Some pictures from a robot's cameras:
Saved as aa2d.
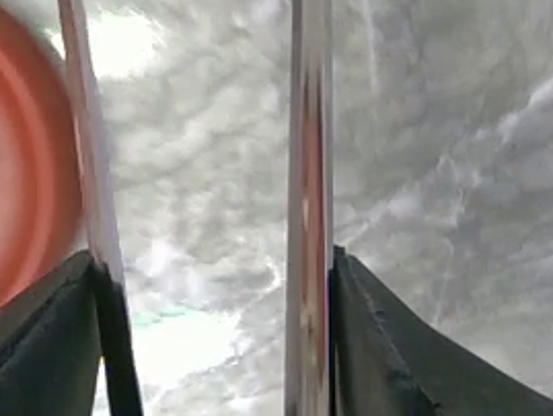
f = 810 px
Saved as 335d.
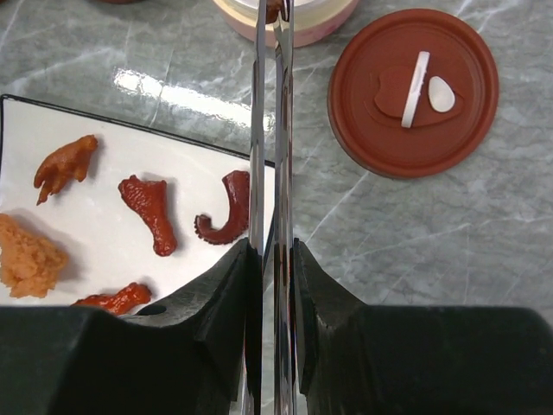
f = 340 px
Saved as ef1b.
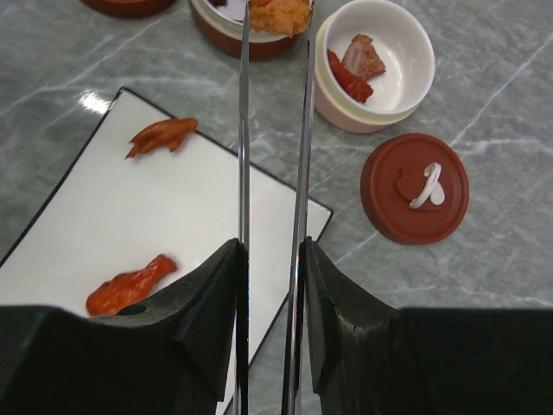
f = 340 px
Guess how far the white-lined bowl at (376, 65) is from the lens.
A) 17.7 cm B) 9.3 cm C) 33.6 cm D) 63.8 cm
C
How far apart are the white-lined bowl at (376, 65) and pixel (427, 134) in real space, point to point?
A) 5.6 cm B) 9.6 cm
B
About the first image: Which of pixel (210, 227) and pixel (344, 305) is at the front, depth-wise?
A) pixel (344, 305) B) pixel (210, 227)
A
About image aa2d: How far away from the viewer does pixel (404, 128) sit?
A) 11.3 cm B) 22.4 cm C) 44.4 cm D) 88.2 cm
B
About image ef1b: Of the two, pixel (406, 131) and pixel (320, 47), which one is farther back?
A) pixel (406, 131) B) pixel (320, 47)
A
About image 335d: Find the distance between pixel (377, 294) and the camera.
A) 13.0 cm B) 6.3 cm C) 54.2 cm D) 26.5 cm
D
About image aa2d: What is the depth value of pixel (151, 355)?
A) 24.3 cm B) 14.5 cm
A
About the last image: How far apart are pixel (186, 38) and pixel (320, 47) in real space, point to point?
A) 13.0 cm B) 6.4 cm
A
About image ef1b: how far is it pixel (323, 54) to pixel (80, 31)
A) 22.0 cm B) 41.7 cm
A
